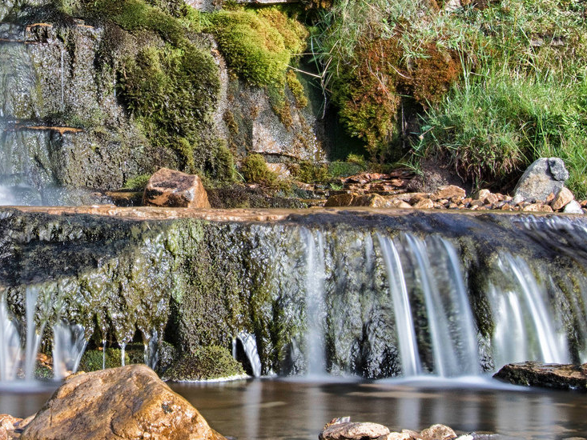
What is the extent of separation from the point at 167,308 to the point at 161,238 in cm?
41

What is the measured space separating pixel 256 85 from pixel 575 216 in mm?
3462

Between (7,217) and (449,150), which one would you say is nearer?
(7,217)

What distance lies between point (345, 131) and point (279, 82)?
89cm

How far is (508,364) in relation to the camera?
645 centimetres

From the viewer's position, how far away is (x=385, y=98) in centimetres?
1041

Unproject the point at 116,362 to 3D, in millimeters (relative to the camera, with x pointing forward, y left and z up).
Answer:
(5948, 1016, -820)

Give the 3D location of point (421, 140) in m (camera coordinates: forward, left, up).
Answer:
(10.18, -1.18, 0.78)

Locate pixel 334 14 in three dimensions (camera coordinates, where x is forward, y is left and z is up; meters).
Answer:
(10.77, -0.42, 2.13)

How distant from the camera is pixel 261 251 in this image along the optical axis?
20.9 feet

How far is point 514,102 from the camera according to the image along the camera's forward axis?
1014 centimetres

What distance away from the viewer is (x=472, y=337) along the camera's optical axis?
662 cm

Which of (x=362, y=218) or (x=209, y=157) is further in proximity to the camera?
(x=209, y=157)

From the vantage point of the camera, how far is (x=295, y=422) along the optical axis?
4.68 metres

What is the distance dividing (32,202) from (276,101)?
10.1 feet

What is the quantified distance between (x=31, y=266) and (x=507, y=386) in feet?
8.85

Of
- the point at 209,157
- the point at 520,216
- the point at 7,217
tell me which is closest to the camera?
the point at 7,217

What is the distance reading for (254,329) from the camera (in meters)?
6.37

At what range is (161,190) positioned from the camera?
25.9 feet

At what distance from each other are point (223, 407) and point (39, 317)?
132cm

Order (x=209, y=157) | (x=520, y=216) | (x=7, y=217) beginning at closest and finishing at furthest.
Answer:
(x=7, y=217) < (x=520, y=216) < (x=209, y=157)

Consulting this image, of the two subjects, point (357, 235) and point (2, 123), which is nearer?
point (357, 235)

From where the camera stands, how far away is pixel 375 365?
21.2ft
